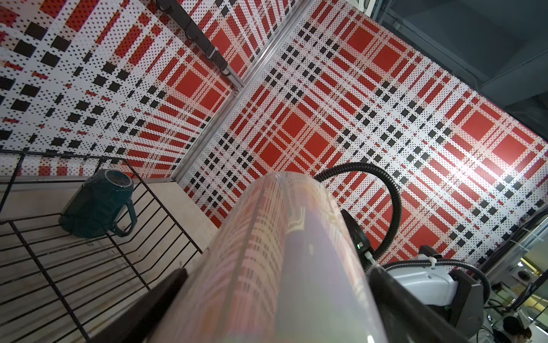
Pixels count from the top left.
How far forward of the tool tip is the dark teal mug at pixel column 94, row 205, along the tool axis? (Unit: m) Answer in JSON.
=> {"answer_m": 0.230}
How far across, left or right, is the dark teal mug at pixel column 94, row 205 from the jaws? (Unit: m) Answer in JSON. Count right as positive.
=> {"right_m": -0.332}
